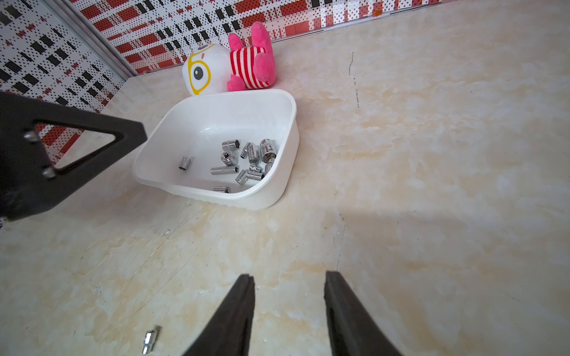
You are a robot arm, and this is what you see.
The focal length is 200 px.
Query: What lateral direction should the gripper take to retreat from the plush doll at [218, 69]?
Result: right
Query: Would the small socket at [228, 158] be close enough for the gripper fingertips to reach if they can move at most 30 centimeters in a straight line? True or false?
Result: true
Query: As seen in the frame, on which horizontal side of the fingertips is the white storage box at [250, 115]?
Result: left
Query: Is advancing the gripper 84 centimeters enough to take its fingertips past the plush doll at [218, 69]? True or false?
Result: true
